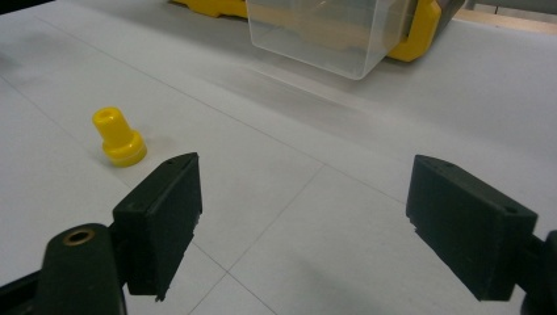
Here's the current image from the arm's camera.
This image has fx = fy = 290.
Question: Please tell me the depth of point (x=37, y=36) as seen from the camera.
A) 11 cm B) 24 cm C) 37 cm D) 16 cm
Answer: C

Question: Please tell me the depth of the yellow peg at (x=120, y=138) as seen from the camera.
A) 32 cm B) 19 cm
Answer: B

Question: Please tell me the depth of the organizer at (x=422, y=26) as seen from the camera.
A) 12 cm B) 6 cm C) 24 cm
Answer: C

Question: Please tell me the depth of point (x=57, y=41) as seen from the camera.
A) 8 cm B) 4 cm C) 35 cm D) 17 cm
Answer: C

Question: Please tell me the depth of point (x=519, y=67) as seen from the camera.
A) 38 cm B) 27 cm
Answer: B

Question: Please tell me the depth of point (x=83, y=209) as seen from the camera.
A) 5 cm B) 18 cm C) 2 cm D) 9 cm
Answer: B

Question: What's the distance from my viewpoint to point (x=239, y=59)?
A) 51 cm B) 18 cm C) 11 cm D) 30 cm
Answer: D

